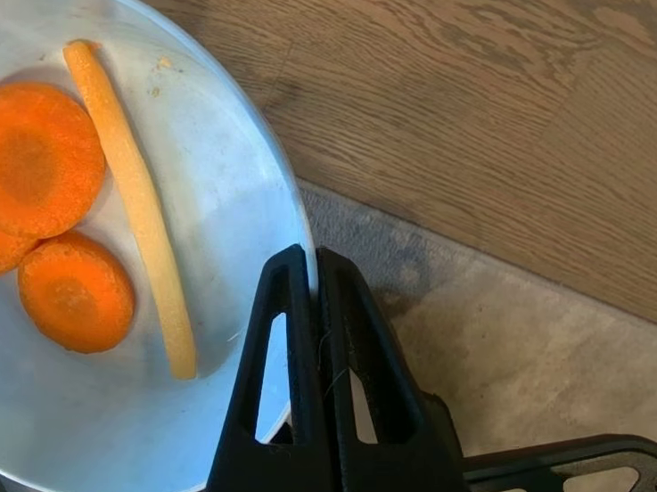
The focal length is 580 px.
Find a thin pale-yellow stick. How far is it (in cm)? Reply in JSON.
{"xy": [105, 110], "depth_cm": 14.3}
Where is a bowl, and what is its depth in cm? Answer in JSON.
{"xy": [94, 429], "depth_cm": 16.0}
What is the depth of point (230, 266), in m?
0.159
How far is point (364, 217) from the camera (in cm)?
73.5
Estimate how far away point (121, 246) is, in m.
0.165
